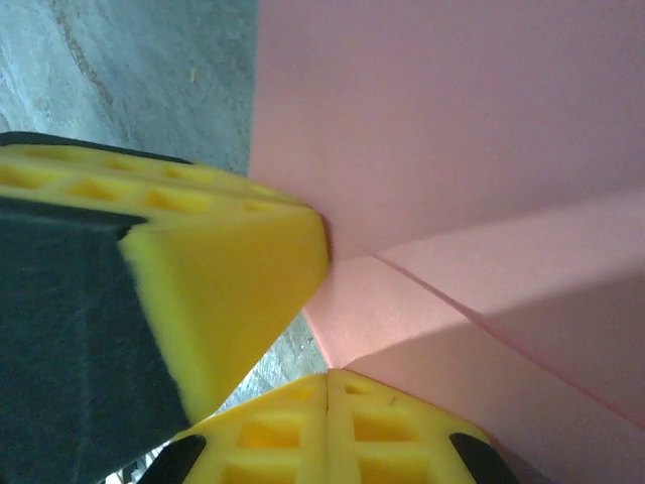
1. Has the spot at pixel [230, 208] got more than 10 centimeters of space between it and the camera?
no
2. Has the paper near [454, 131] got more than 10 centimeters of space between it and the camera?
no
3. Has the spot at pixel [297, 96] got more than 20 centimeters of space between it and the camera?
no
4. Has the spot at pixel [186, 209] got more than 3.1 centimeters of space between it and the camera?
yes
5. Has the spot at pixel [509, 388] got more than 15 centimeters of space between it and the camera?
no
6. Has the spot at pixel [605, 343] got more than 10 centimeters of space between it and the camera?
no
